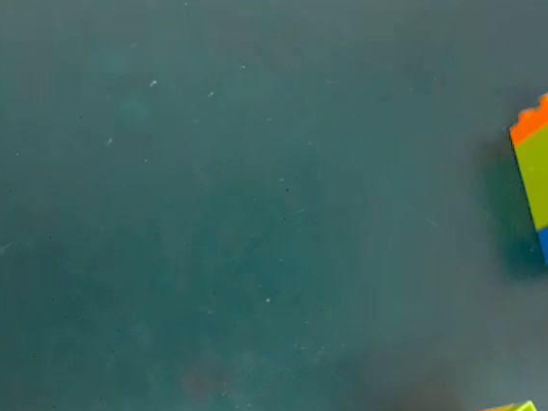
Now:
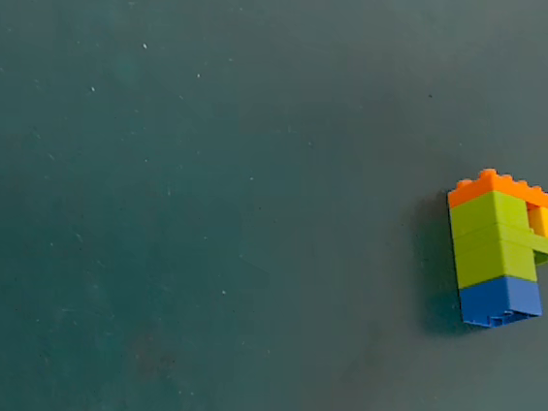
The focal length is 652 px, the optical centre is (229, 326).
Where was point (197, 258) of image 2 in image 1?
[236, 273]
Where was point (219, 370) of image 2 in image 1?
[274, 377]
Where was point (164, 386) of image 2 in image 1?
[220, 404]
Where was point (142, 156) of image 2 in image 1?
[166, 190]
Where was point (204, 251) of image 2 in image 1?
[242, 265]
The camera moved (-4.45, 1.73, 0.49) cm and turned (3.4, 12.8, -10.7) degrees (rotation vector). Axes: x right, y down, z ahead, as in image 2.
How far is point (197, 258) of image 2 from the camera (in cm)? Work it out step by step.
Same point in image 1: (236, 273)
Lens distortion: small
Without the rotation = (236, 273) rotated by (-3.4, -12.8, 10.7) degrees = (96, 299)
Disparity in x = 96 - 197 = -101 px
Pixels from centre = 96 - 229 = -133 px
Depth = (focal length * move right - pixels from centre * move ahead) / disparity = (652 * (-4.45) - (-133) * 0.49) / (-101) = (-2901.4 - (-65.17)) / (-101) = -2836.23 / (-101) = 28.1 cm
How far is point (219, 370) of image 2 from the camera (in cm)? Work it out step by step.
Same point in image 1: (274, 377)
Lens distortion: small
Without the rotation = (274, 377) rotated by (-3.4, -12.8, 10.7) degrees = (114, 411)
Disparity in x = 114 - 219 = -105 px
Pixels from centre = 114 - 229 = -115 px
Depth = (focal length * move right - pixels from centre * move ahead) / disparity = (652 * (-4.45) - (-115) * 0.49) / (-105) = (-2901.4 - (-56.35)) / (-105) = -2845.05 / (-105) = 27.1 cm
